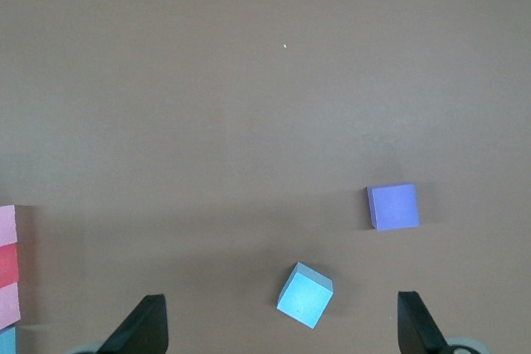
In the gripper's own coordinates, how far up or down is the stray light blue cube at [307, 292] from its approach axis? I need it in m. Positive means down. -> 0.174
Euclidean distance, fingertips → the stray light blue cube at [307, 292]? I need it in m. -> 0.406
